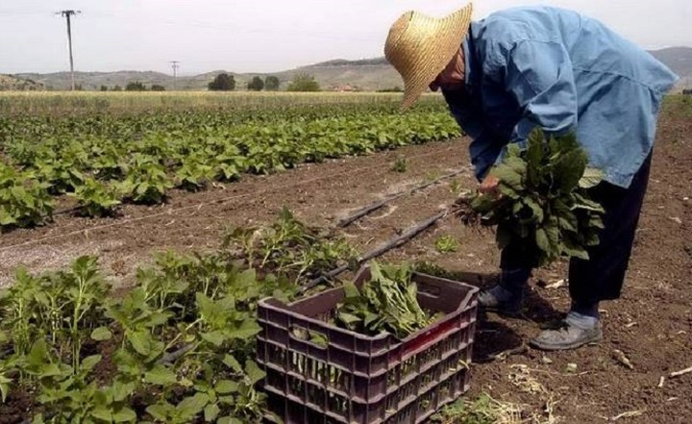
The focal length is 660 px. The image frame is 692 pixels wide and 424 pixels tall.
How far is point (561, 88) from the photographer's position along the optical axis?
2852 mm

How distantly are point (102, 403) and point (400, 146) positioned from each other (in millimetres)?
11718

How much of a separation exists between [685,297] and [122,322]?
144 inches

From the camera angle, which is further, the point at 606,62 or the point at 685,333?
the point at 685,333

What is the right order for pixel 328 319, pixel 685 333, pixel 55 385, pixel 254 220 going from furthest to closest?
pixel 254 220 → pixel 685 333 → pixel 328 319 → pixel 55 385

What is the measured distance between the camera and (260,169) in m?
9.41

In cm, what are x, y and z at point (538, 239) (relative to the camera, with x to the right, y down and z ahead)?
(84, 12, 287)

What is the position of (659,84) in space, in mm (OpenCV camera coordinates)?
(1537, -626, 3211)

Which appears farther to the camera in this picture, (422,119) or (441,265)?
(422,119)

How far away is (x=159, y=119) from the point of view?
781 inches

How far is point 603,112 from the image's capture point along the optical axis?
314 centimetres

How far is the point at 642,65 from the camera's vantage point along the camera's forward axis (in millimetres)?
3176

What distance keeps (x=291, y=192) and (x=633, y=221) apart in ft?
16.1

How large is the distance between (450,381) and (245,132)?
27.4 ft

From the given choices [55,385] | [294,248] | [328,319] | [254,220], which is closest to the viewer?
[55,385]

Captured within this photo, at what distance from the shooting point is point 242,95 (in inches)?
1766

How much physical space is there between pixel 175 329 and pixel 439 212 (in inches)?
150

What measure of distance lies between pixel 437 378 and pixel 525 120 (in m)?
1.19

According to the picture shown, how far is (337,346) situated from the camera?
232cm

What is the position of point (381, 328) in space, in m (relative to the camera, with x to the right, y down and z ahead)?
(0.15, 0.48, 2.72)

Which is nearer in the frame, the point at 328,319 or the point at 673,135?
the point at 328,319

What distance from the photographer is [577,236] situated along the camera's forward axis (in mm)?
3059

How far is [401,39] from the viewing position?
3.04 m
